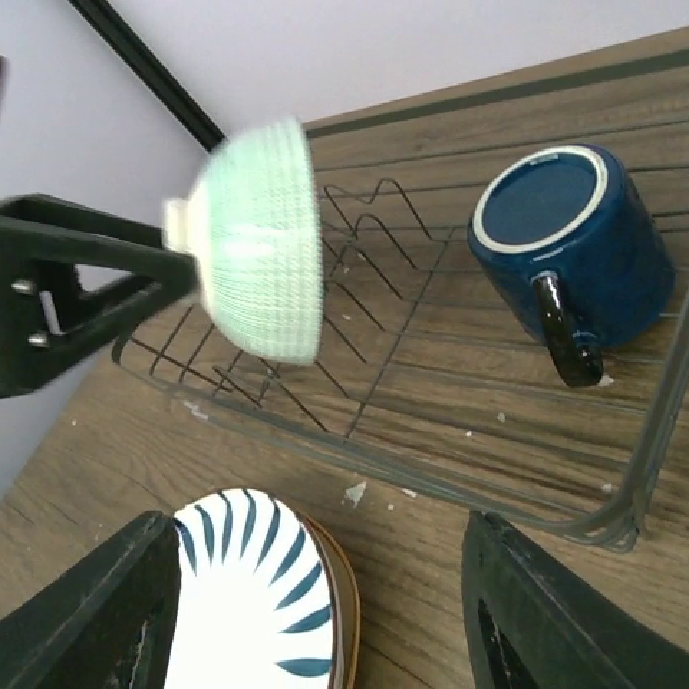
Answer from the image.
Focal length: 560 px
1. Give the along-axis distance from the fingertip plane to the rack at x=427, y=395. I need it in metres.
About 0.275 m.
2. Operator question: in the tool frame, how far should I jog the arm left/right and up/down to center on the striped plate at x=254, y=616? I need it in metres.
Shift 0.038 m left and 0.217 m down.
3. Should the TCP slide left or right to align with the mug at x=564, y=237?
Pretty sure it's right.
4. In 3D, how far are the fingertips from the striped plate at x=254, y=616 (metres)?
My estimate: 0.273 m.
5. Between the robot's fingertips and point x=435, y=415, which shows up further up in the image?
In the image, point x=435, y=415 appears further up.
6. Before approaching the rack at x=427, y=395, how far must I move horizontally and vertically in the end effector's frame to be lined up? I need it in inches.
Move the gripper 3.0 in right and 5.1 in down.
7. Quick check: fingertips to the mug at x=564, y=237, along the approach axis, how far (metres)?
Around 0.196 m forward.
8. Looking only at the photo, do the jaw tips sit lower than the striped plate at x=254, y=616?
No.
